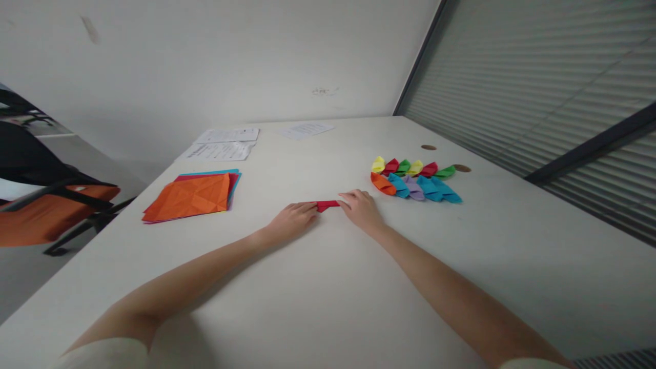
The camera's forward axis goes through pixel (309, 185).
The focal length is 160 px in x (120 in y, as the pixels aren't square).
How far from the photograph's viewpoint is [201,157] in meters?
0.646

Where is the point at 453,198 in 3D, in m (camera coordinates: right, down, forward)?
(0.381, 0.047, 0.428)

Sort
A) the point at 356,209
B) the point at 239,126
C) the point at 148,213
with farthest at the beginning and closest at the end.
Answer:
the point at 239,126 → the point at 148,213 → the point at 356,209

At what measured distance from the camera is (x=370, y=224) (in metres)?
0.344

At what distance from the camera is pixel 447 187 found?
0.452 metres

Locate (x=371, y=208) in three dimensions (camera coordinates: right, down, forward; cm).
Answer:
(13.6, 6.9, 35.5)

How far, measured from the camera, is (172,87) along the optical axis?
0.865 m

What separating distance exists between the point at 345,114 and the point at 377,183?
0.758 m

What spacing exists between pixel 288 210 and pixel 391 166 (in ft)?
1.319

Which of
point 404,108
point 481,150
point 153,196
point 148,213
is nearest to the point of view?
point 148,213

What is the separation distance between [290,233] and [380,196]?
277mm

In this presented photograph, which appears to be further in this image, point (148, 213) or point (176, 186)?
point (176, 186)

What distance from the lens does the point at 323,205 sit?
0.426 m

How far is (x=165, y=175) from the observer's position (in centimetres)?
55.9

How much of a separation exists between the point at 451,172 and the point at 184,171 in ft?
2.914

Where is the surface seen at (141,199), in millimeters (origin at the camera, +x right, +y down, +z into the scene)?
(-479, 55, 465)

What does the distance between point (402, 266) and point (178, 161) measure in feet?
2.720

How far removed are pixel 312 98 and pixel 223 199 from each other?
89.8cm

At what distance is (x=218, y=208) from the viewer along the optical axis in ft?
1.399

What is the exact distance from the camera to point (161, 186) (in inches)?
20.04

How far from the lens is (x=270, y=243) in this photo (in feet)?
1.044

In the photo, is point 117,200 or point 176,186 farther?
point 117,200
